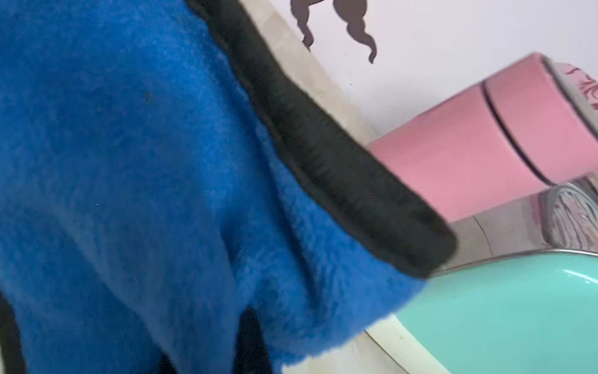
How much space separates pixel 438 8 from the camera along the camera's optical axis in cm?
51.5

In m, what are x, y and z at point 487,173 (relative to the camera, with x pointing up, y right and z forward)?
(0.010, 0.098, 0.254)

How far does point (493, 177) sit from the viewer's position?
25.5 centimetres

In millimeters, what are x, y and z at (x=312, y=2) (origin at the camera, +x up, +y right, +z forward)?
(232, 16, 540)

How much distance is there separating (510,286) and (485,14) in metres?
0.310

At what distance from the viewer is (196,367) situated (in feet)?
0.245

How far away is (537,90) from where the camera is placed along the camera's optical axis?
0.239m

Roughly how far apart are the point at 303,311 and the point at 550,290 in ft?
0.942

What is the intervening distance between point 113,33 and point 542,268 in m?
0.328

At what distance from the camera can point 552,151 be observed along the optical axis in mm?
246

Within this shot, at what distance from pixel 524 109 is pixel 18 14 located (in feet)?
0.796

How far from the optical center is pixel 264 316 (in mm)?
96

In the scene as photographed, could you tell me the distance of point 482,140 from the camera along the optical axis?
25.0 centimetres

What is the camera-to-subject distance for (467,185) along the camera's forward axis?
0.259 meters

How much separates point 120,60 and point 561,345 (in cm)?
37.0

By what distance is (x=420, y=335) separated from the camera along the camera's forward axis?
0.392 m

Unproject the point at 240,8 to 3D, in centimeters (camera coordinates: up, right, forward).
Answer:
(3.3, -1.2, 7.7)

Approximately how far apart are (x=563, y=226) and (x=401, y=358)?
0.165 meters
